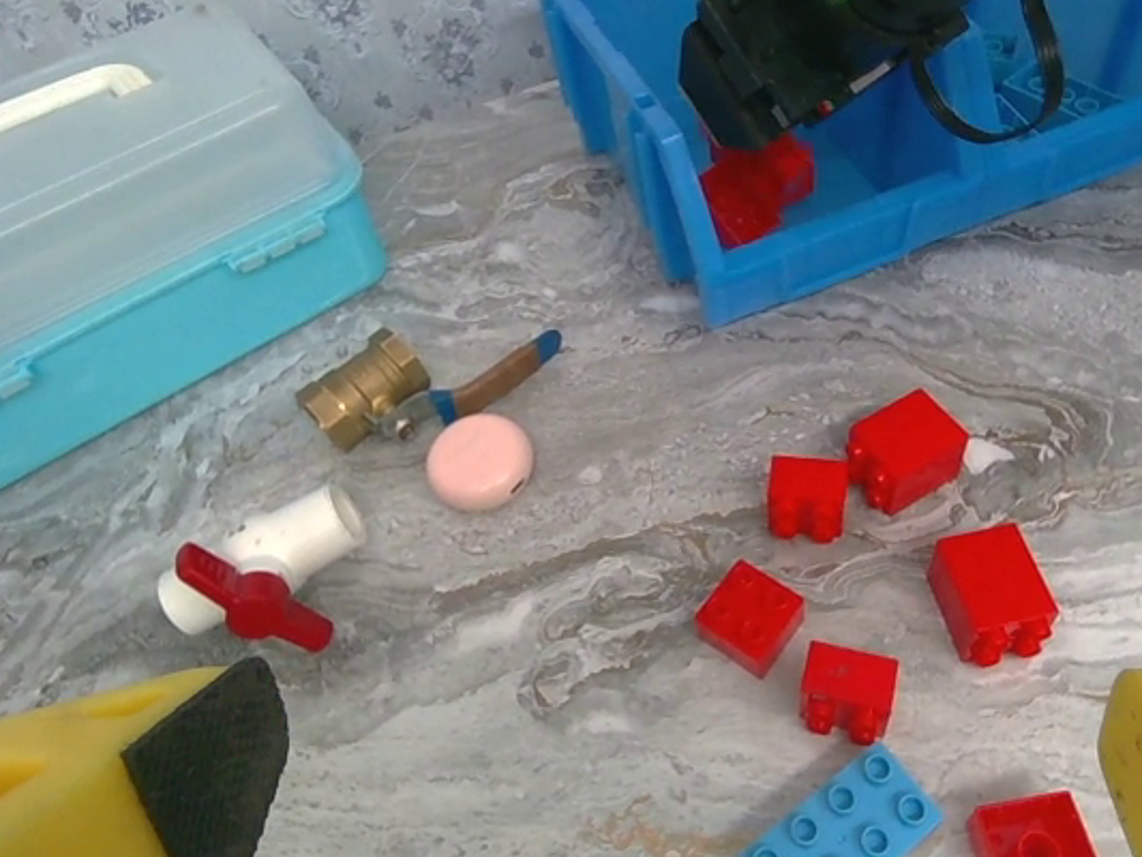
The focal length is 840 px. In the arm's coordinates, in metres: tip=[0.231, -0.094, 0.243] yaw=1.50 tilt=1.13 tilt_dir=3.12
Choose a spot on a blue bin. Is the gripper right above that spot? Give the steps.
Blue bin: at (875, 249)
Where the gripper would land: below the image
Offset right in the image: about 0.076 m
Offset up in the image: about 0.291 m
Image right, in the arm's axes = (cos(yaw), sin(yaw)) = (cos(1.50), sin(1.50)) = (0.071, 0.997)
Image up, in the arm's axes = (-sin(yaw), cos(yaw)) = (-0.997, 0.071)
Move = offset right * image right + offset up * image up = 0.076 * (0.071, 0.997) + 0.291 * (-0.997, 0.071) = (-0.285, 0.096) m
Goal = tip + move = (0.231, -0.094) + (-0.285, 0.096) = (-0.054, 0.002) m
Distance to move = sqrt((-0.285)^2 + 0.096^2) = 0.301 m
Lined up (within 0.02 m)? 0.301 >= 0.02, so no
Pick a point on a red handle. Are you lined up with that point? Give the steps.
Red handle: at (258, 605)
Where the gripper would land: below the image
Offset right in the image: about -0.187 m
Offset up in the image: about 0.112 m
Image right, in the arm's axes = (cos(yaw), sin(yaw)) = (cos(1.50), sin(1.50)) = (0.071, 0.997)
Image up, in the arm's axes = (-sin(yaw), cos(yaw)) = (-0.997, 0.071)
Move = offset right * image right + offset up * image up = -0.187 * (0.071, 0.997) + 0.112 * (-0.997, 0.071) = (-0.125, -0.178) m
Goal = tip + move = (0.231, -0.094) + (-0.125, -0.178) = (0.106, -0.272) m
Distance to move = sqrt((-0.125)^2 + (-0.178)^2) = 0.218 m
Lined up (within 0.02 m)? 0.218 >= 0.02, so no
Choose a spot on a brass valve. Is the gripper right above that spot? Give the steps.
Brass valve: at (371, 384)
Where the gripper would land: below the image
Offset right in the image: about -0.173 m
Offset up in the image: about 0.231 m
Image right, in the arm's axes = (cos(yaw), sin(yaw)) = (cos(1.50), sin(1.50)) = (0.071, 0.997)
Image up, in the arm's axes = (-sin(yaw), cos(yaw)) = (-0.997, 0.071)
Move = offset right * image right + offset up * image up = -0.173 * (0.071, 0.997) + 0.231 * (-0.997, 0.071) = (-0.243, -0.156) m
Goal = tip + move = (0.231, -0.094) + (-0.243, -0.156) = (-0.012, -0.250) m
Distance to move = sqrt((-0.243)^2 + (-0.156)^2) = 0.289 m
Lined up (within 0.02 m)? 0.289 >= 0.02, so no
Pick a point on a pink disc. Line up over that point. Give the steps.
Pink disc: at (481, 459)
Where the gripper would land: below the image
Offset right in the image: about -0.117 m
Offset up in the image: about 0.191 m
Image right, in the arm's axes = (cos(yaw), sin(yaw)) = (cos(1.50), sin(1.50)) = (0.071, 0.997)
Image up, in the arm's axes = (-sin(yaw), cos(yaw)) = (-0.997, 0.071)
Move = offset right * image right + offset up * image up = -0.117 * (0.071, 0.997) + 0.191 * (-0.997, 0.071) = (-0.199, -0.103) m
Goal = tip + move = (0.231, -0.094) + (-0.199, -0.103) = (0.032, -0.197) m
Distance to move = sqrt((-0.199)^2 + (-0.103)^2) = 0.224 m
Lined up before moving (within 0.02 m)? 0.224 >= 0.02, so no
